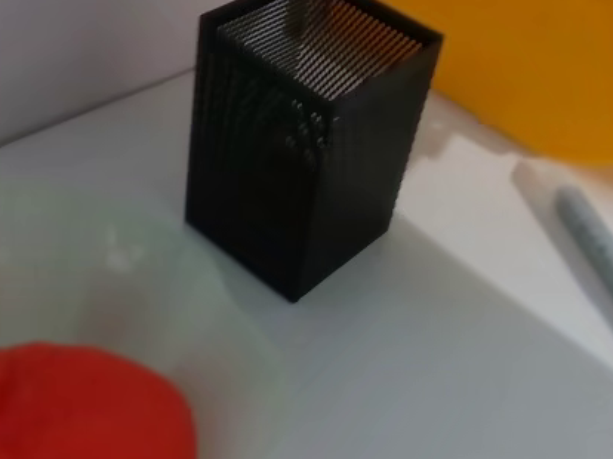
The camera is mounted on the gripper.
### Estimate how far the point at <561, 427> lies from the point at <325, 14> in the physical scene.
19.7cm

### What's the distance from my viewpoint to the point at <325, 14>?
39.1cm

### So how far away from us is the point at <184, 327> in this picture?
33.1cm

